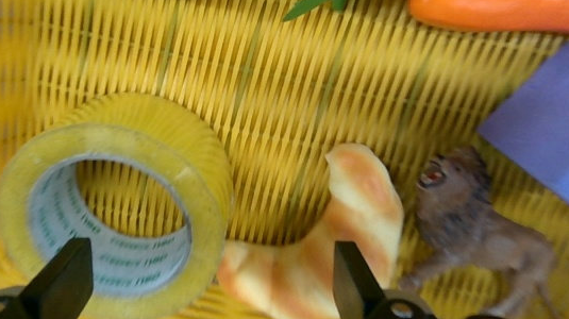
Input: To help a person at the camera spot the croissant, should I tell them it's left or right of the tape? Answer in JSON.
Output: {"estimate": "right"}
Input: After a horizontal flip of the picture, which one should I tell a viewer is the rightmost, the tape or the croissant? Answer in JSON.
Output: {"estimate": "the tape"}
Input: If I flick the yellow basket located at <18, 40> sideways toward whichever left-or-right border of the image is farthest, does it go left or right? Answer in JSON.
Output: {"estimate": "right"}
